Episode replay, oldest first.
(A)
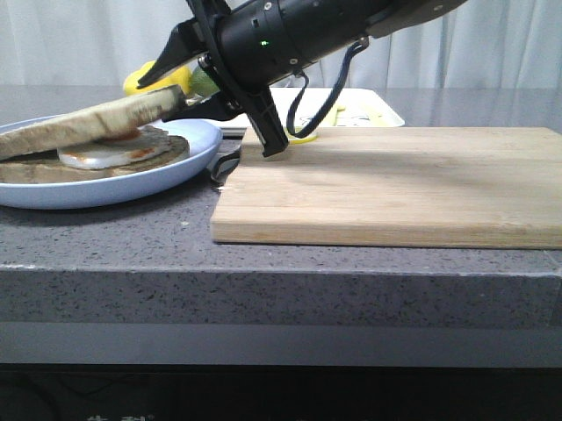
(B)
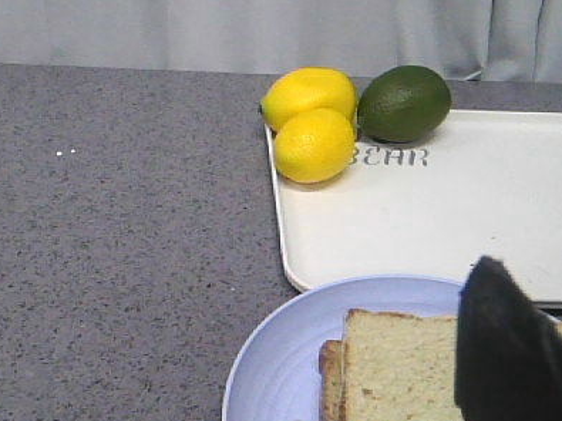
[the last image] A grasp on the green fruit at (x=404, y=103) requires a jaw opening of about 8.0 cm.
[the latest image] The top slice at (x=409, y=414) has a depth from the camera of 34.9 cm.
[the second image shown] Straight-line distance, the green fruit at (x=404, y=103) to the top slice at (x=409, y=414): 31.3 cm.
